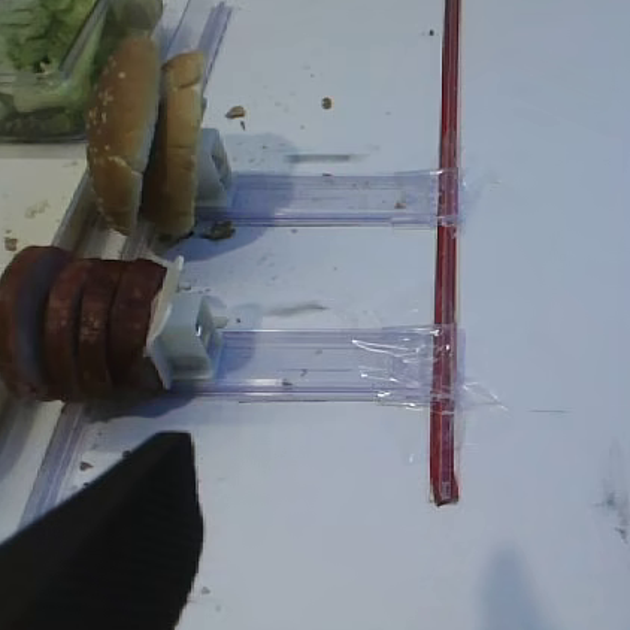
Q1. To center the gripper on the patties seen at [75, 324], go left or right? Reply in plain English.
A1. To reach the patties seen at [75, 324], the hand has to go left.

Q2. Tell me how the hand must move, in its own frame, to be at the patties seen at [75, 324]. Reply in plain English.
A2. In the end effector's own frame, reaching the patties seen at [75, 324] takes a move of 13.7cm left, 4.7cm down and 16.8cm forward.

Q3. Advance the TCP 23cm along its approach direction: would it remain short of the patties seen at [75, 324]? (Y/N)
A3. N.

